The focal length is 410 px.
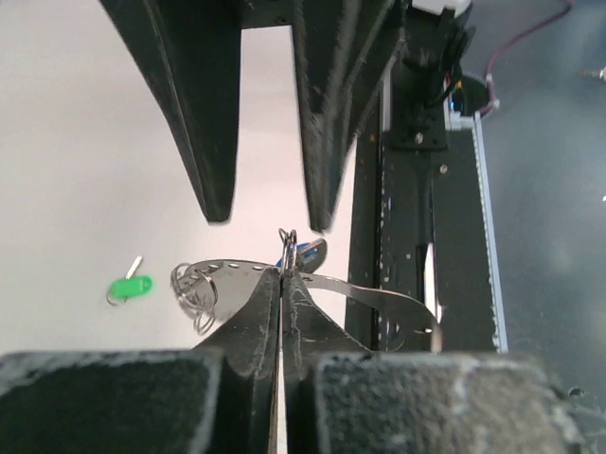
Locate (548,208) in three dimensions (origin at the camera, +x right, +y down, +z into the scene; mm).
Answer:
(289, -22, 489)

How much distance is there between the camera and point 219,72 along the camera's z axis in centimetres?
13.8

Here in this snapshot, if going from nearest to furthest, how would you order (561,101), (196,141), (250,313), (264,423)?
(264,423) → (250,313) → (196,141) → (561,101)

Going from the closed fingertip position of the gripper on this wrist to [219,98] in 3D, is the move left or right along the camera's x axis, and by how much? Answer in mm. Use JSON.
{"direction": "left", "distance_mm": 21}

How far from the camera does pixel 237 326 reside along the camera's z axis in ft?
0.301

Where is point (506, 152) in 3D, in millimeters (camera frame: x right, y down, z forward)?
(260, -95, 531)

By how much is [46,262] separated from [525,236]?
0.573 metres

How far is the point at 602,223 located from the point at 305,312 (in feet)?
1.665

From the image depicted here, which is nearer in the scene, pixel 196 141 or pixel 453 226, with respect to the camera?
pixel 196 141

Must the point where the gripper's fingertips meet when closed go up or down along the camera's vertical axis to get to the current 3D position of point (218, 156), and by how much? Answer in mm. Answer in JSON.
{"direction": "up", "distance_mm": 43}

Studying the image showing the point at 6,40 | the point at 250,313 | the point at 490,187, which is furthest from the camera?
the point at 6,40

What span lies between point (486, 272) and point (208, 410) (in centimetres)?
47.2

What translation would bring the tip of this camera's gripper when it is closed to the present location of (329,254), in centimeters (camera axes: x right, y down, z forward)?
(3.9, 1.4, 33.0)

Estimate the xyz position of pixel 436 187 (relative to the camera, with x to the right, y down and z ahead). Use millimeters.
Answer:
(165, -48, 510)

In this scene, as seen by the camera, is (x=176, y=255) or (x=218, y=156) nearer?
(x=218, y=156)

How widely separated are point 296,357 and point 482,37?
27.84 inches

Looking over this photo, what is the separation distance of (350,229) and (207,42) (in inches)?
15.03

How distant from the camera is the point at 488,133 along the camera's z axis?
0.547m

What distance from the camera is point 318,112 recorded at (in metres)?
0.112

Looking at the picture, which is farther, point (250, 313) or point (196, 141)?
point (196, 141)

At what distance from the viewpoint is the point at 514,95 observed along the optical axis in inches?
22.74

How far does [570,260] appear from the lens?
45.7cm

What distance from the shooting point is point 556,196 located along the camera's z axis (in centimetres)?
49.6

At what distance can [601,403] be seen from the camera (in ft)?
1.273

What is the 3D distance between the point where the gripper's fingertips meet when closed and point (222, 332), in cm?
6.2

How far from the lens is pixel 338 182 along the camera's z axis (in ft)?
0.436

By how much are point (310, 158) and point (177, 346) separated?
37.4cm
